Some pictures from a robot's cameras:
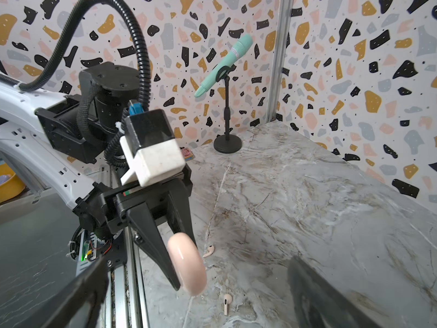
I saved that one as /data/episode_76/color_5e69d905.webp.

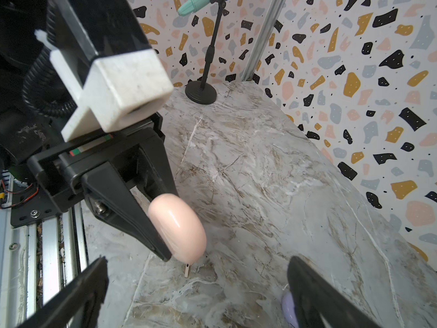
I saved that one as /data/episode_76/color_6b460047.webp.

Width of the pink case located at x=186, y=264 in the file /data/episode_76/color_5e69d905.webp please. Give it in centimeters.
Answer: Somewhere near 2.4 centimeters.
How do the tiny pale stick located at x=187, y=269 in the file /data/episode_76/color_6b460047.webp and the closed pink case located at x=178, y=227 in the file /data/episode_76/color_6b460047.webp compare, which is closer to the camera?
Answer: The closed pink case is nearer.
